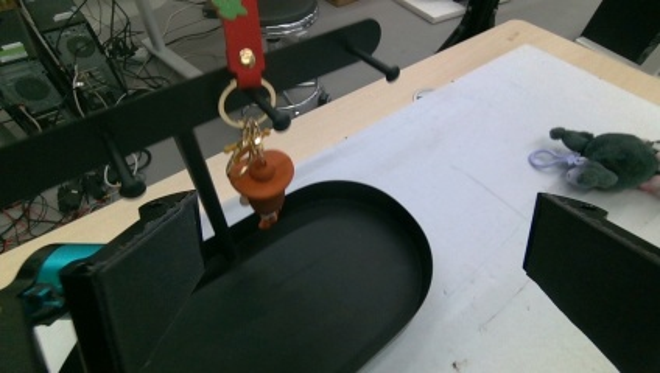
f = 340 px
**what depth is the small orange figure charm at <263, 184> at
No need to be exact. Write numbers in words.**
two hundred thirteen millimetres

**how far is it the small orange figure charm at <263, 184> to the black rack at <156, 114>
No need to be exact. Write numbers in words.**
seventy-eight millimetres

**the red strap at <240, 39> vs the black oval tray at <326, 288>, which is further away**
the black oval tray

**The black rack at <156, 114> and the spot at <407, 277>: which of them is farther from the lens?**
the spot at <407, 277>

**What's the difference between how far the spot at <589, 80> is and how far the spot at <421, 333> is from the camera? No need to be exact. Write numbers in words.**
two hundred forty-one millimetres

